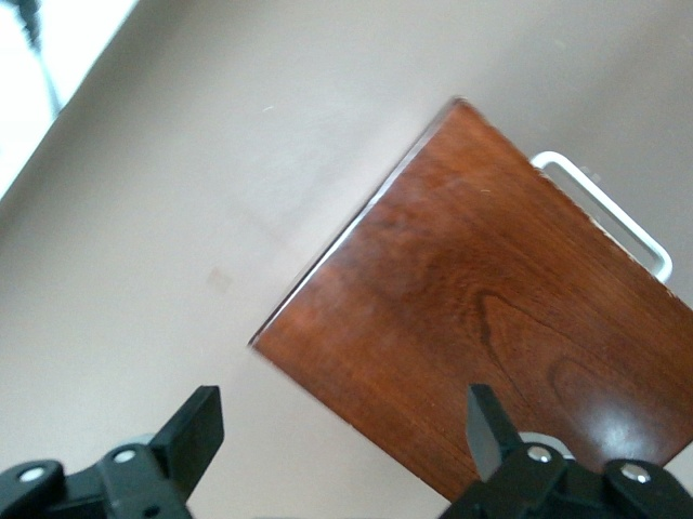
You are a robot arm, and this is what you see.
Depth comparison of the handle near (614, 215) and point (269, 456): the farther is point (269, 456).
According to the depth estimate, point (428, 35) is 487 millimeters from the camera.
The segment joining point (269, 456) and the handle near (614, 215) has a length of 524 millimeters.
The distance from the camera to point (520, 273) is 327 millimeters.
